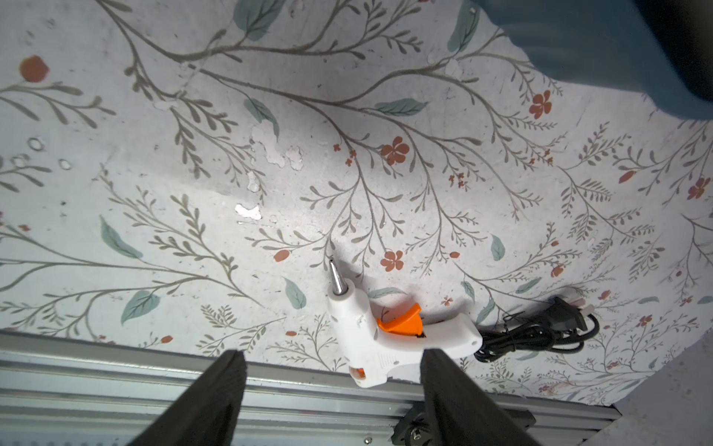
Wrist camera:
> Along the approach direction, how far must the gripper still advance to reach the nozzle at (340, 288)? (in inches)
2.8
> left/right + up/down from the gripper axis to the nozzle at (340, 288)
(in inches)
left: 0.2, down: 1.1
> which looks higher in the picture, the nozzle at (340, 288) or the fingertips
the nozzle at (340, 288)
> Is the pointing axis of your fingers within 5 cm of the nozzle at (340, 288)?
yes
